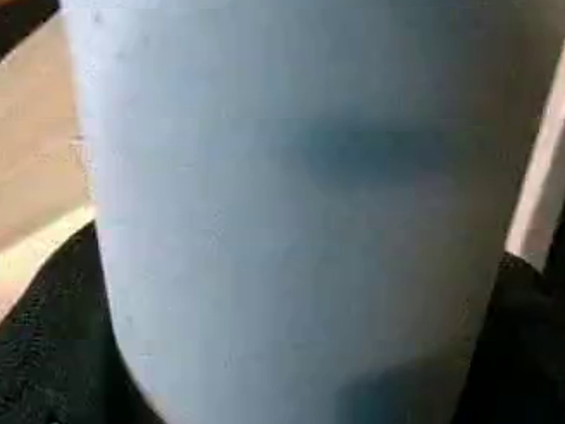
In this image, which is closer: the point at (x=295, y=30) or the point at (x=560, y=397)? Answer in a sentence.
Looking at the point at (x=295, y=30) and the point at (x=560, y=397), what sits nearer the lens is the point at (x=295, y=30).

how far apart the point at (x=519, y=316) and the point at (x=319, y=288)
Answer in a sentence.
The real-world distance between the point at (x=519, y=316) and the point at (x=319, y=288) is approximately 0.029 m.

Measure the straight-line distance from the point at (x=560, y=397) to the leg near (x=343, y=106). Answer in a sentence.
Measured in 3D, the distance from the point at (x=560, y=397) to the leg near (x=343, y=106) is 0.038 m.

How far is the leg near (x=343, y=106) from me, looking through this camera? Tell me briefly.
The depth of the leg near (x=343, y=106) is 0.048 m.

